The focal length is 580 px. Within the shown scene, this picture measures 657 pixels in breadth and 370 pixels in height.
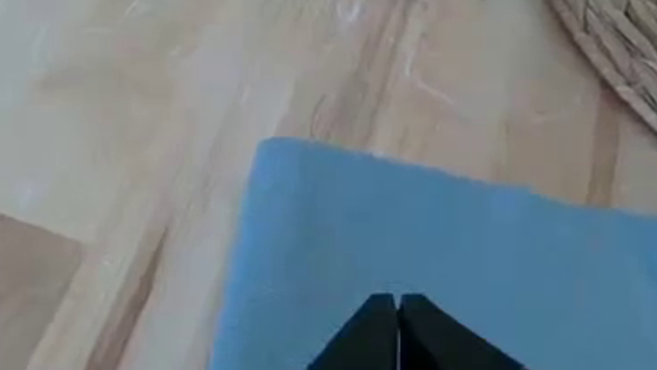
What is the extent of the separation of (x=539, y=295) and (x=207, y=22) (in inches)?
6.49

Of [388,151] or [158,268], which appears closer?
[158,268]

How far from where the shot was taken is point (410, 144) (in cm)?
22.8

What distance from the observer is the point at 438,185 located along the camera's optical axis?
8.65 inches

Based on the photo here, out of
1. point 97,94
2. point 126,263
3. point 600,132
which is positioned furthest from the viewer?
point 600,132

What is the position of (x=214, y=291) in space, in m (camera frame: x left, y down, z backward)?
(0.037, 0.035, -0.190)

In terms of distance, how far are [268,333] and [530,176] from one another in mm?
120

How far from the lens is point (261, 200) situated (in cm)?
20.6

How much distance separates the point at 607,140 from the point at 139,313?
196 millimetres

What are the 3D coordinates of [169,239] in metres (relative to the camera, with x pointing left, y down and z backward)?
(0.053, 0.018, -0.196)

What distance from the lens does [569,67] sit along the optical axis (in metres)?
0.260

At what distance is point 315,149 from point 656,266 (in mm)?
137

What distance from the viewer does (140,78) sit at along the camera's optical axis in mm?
223

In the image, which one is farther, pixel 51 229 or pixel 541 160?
pixel 541 160

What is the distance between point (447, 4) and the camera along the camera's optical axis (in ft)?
0.871

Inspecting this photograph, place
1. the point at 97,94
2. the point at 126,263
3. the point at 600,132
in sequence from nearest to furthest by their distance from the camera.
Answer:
the point at 126,263 → the point at 97,94 → the point at 600,132

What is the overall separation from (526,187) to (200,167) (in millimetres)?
124

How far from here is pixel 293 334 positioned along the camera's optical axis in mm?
186

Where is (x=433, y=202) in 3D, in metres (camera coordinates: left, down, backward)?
(-0.039, 0.007, -0.217)

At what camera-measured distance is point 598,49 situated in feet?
0.854

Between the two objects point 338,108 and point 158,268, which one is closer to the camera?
point 158,268

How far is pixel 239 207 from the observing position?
205 mm

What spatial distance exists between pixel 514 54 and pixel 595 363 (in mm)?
134
